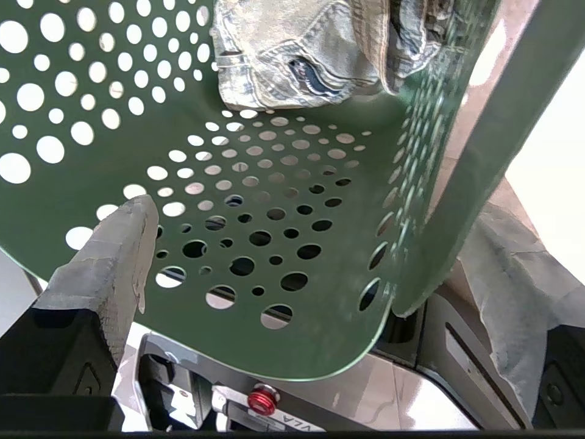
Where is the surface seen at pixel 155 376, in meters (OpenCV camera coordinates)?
(-0.132, 0.150, 0.368)

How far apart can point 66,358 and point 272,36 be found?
302 mm

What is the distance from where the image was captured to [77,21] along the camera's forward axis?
0.812ft

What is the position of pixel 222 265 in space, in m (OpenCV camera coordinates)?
(-0.043, 0.028, 0.236)

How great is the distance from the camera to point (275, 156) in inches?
13.13

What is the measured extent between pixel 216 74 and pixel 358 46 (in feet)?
0.496

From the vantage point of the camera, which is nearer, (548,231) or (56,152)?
(56,152)

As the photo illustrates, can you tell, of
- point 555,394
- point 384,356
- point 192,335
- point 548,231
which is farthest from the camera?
point 548,231

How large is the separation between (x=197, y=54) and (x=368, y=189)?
20.4 cm

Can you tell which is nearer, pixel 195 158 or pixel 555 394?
pixel 555 394

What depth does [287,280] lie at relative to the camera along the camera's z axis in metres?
0.232

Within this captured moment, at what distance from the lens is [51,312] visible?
0.075 metres

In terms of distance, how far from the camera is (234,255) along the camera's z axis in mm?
242

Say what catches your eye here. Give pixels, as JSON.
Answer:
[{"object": "basket wall", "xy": [415, 201]}]

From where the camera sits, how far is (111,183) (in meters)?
0.270

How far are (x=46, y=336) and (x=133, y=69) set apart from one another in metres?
0.281

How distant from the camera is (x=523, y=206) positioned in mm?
371

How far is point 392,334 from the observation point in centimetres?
28.6
